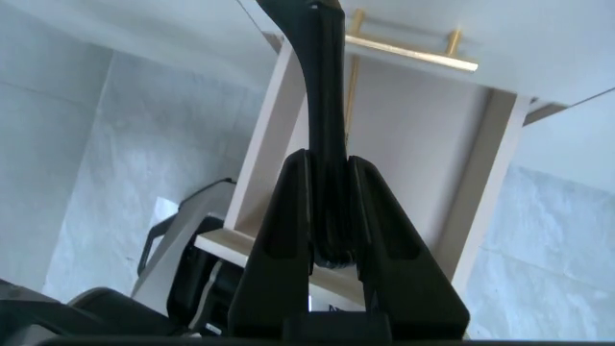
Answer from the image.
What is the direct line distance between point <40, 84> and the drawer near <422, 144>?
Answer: 109.7 centimeters
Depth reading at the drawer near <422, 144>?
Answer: 52.2 centimeters
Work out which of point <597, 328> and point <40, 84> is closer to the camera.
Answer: point <597, 328>
